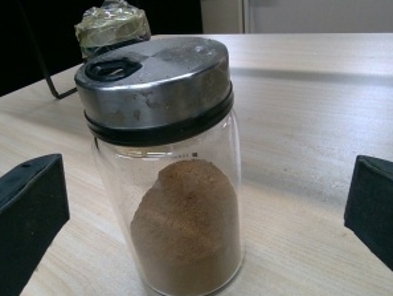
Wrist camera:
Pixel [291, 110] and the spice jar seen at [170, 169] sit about 8.5 in from each other.
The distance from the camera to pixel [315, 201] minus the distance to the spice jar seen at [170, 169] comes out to 3.4 in.
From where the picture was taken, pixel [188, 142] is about 3.6 in away.
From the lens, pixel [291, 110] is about 11.1 in away.
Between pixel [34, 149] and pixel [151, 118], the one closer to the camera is pixel [151, 118].
